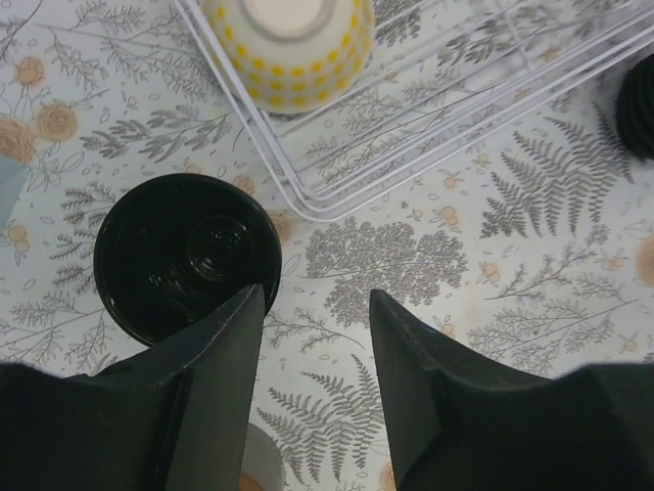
fingertips to the dish rack at column 457, row 69 under 61 centimetres? (yes/no)
yes

fingertips to the black cup at column 185, row 239 under 8 centimetres? (yes/no)
no

